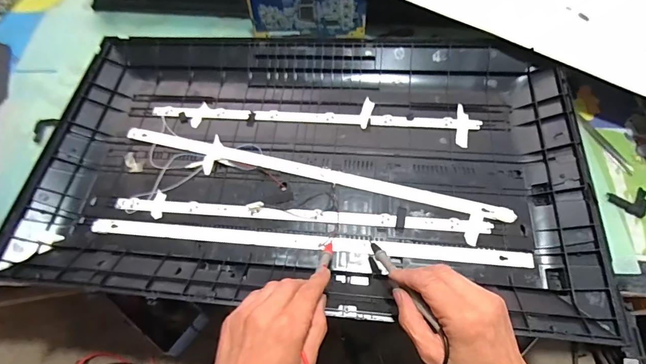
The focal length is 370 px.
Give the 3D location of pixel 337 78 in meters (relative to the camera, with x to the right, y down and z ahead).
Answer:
(0.022, -0.163, 0.590)

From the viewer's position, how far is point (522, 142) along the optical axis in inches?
20.27

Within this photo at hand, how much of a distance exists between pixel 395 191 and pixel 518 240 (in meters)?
0.158

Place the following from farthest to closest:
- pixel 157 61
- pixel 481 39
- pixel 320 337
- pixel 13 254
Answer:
1. pixel 157 61
2. pixel 481 39
3. pixel 13 254
4. pixel 320 337

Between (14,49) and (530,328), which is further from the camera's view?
(14,49)

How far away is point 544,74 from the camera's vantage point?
0.544 m

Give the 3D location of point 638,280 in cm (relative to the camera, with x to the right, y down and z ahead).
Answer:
(38.7, 12.1, 46.6)

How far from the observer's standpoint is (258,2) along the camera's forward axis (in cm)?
62.3

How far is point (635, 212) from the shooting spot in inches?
19.57

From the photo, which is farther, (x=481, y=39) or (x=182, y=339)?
(x=182, y=339)

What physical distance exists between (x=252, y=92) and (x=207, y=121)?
0.085 metres

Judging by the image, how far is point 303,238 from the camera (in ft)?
1.561

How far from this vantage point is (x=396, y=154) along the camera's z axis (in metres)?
0.524

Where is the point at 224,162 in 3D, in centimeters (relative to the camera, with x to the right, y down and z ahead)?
(-14.2, -2.8, 53.7)

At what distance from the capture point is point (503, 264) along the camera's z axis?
1.462 feet

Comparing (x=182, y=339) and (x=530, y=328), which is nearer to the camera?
(x=530, y=328)

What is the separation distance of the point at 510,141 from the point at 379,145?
0.177 meters

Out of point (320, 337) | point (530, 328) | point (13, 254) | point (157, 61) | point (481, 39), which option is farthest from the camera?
point (157, 61)

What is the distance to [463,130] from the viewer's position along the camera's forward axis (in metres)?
0.535

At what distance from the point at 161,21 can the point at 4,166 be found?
371mm

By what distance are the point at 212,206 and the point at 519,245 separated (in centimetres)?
39.3

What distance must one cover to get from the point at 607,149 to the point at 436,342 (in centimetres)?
43.0

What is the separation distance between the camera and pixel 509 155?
0.508 metres
